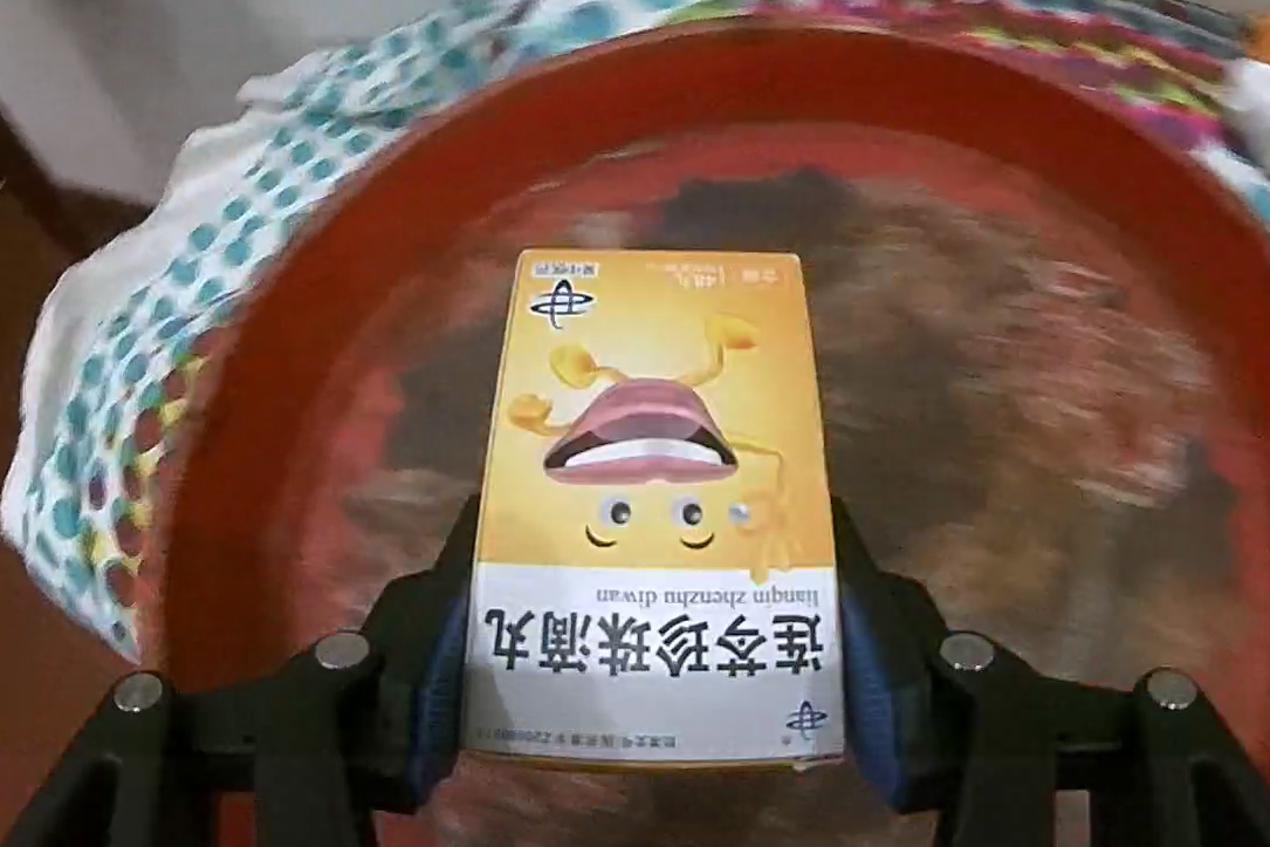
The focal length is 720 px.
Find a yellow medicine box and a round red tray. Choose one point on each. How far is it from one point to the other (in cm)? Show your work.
Yellow medicine box: at (654, 484), depth: about 10.1 cm
Round red tray: at (1250, 329), depth: about 16.7 cm
Gap across the image: about 18.7 cm
Depth gap = 16.7 - 10.1 = 6.6 cm
Total distance = sqrt(gap across the image^2 + depth gap^2) = sqrt(18.7^2 + 6.6^2) = 19.8 cm
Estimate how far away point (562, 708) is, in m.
0.084
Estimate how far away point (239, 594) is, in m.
0.147
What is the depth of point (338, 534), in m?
0.173
